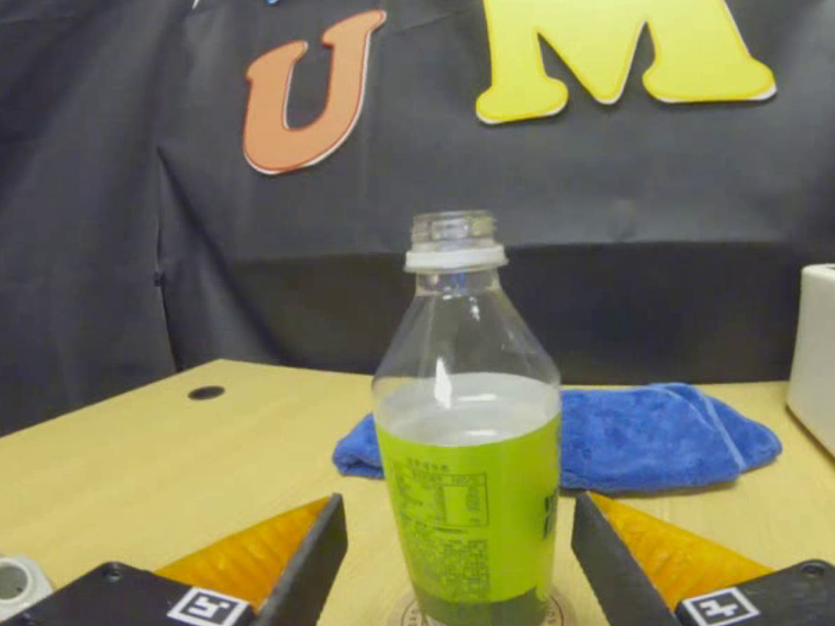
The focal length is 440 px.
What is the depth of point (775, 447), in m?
0.278
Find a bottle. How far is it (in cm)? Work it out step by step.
Pixel: (466, 397)
Edges: (377, 428), (557, 428)
Apparent span = 557 − 377 = 180 px
Real span ≈ 5.4 cm
Distance from the camera = focal length × real span / apparent span = 440 × 5.4 / 180 = 13.2 cm
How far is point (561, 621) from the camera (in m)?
0.170
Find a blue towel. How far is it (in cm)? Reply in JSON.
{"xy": [653, 438], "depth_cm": 33.3}
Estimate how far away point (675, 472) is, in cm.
28.2
